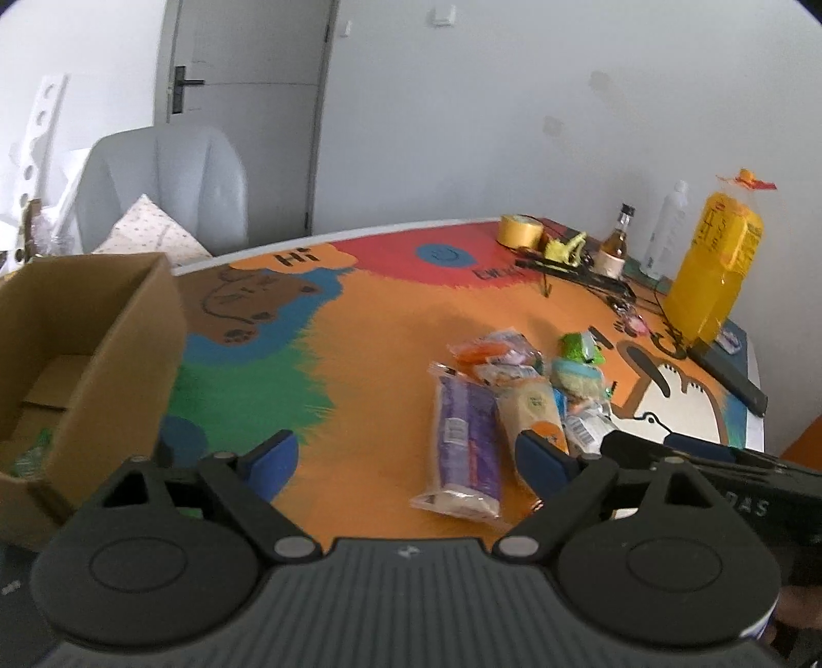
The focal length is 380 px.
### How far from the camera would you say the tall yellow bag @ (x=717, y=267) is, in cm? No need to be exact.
Around 43 cm.

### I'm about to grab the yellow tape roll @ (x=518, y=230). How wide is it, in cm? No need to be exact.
Looks like 7 cm.

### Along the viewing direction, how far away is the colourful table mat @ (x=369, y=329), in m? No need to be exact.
The camera is 0.38 m from the colourful table mat @ (x=369, y=329).

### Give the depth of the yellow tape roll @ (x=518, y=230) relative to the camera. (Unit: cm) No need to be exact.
Somewhere near 63 cm.

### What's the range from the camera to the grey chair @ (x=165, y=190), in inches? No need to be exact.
Close to 31 in.

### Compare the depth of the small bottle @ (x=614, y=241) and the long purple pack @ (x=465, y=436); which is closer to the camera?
Going with the long purple pack.

